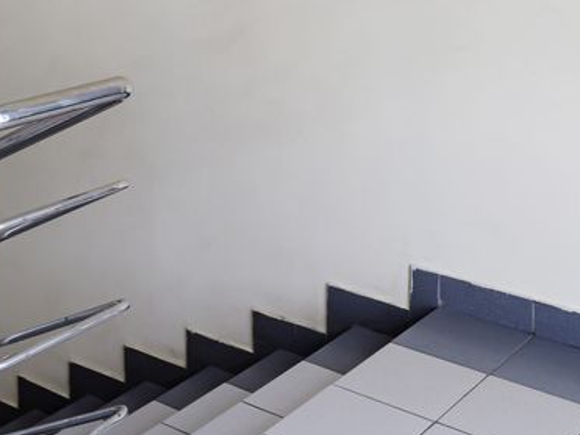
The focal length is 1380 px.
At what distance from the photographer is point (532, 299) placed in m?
3.43

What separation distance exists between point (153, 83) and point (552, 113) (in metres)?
1.20

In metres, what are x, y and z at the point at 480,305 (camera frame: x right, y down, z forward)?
(0.49, 0.22, 3.51)

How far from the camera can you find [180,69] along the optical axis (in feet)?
12.5

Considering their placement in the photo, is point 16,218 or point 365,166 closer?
point 16,218

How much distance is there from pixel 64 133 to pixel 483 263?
1389 millimetres

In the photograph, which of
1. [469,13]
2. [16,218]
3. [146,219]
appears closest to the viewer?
[16,218]

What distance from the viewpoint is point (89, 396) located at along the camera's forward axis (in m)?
4.27

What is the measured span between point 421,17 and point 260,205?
73cm

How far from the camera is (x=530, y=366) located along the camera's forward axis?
129 inches

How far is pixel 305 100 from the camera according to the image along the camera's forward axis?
360 cm

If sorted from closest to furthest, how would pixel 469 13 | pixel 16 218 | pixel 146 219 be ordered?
1. pixel 16 218
2. pixel 469 13
3. pixel 146 219

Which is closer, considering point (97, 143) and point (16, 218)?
point (16, 218)

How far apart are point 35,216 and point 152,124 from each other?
213 cm

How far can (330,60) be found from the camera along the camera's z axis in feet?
11.6

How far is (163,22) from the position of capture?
12.6ft

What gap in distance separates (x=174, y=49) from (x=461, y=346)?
1.17 meters

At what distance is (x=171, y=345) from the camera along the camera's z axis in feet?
13.3

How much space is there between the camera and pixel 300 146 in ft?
12.0

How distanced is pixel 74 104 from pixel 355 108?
163 centimetres

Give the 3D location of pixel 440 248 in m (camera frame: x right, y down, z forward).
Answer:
(0.38, 0.08, 3.52)

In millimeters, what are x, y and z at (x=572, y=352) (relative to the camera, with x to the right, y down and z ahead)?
(690, 330, 3371)

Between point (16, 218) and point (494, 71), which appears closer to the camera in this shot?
point (16, 218)
